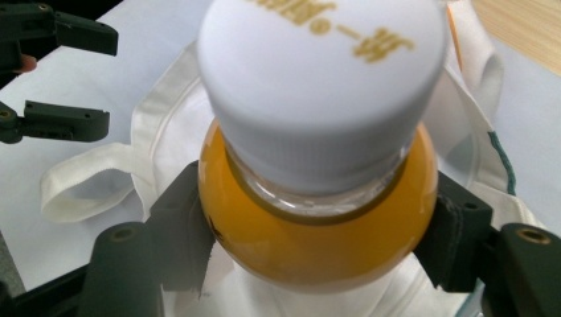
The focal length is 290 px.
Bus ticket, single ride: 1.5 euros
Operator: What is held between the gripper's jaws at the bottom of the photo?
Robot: A bottle of orange liquid
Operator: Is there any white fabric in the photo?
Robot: Yes, there is
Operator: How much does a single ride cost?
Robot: A single ride costs 1.5 euros.
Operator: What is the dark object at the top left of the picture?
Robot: Another gripper with two jaws
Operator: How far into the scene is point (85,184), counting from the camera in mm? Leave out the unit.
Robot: 302
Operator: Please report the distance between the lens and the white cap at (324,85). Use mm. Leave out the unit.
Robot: 41
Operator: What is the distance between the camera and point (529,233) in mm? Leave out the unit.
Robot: 65
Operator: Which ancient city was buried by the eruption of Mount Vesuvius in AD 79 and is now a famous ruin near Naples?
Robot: The city was Pompeii.
